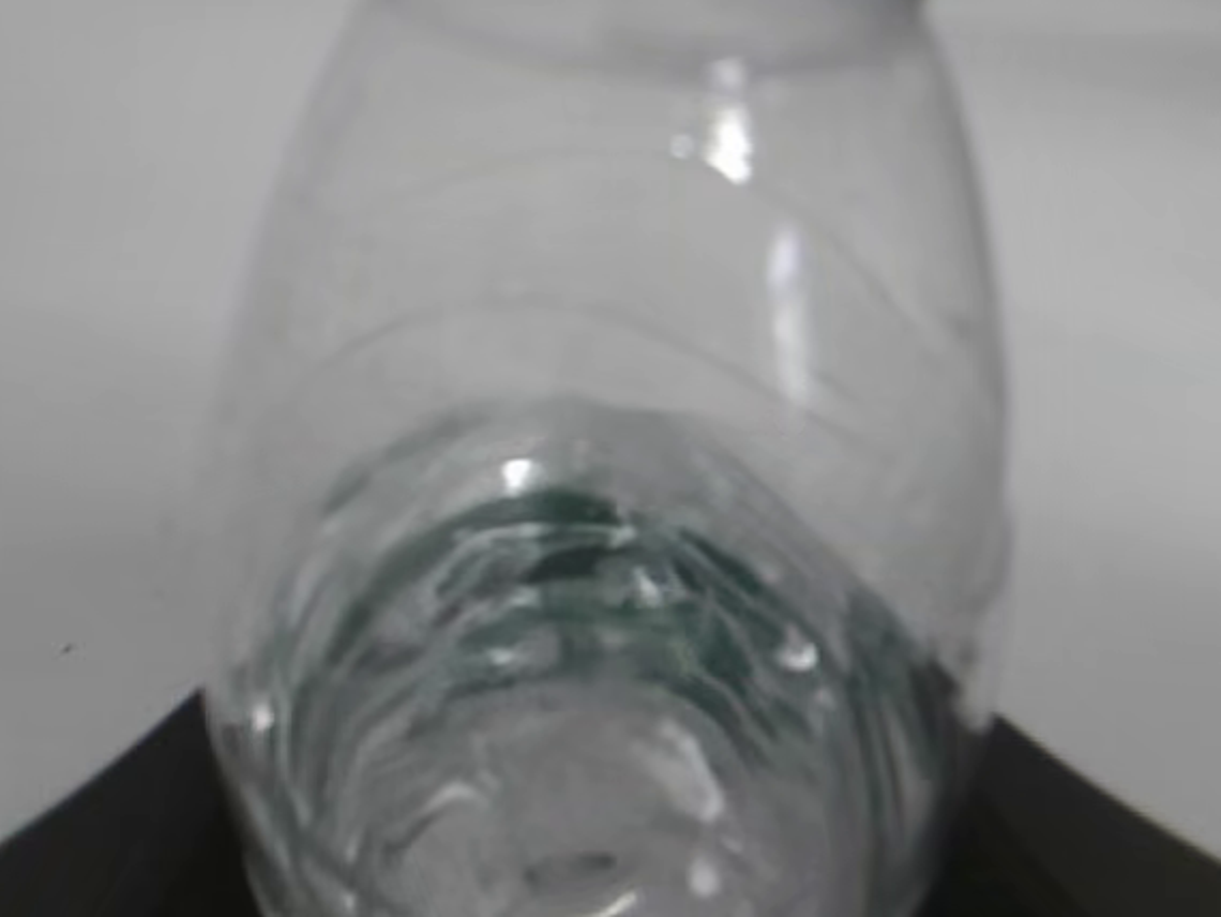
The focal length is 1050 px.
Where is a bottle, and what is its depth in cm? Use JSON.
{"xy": [603, 489], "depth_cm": 23.9}
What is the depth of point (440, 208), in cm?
33.8
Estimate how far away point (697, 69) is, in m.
0.42
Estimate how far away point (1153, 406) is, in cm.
27.3
